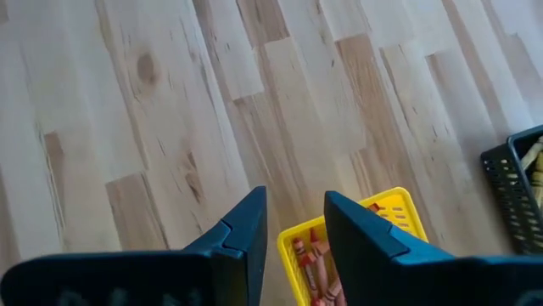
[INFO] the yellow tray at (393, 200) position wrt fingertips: 8.5 cm to the right; 6.1 cm down; 10.4 cm forward
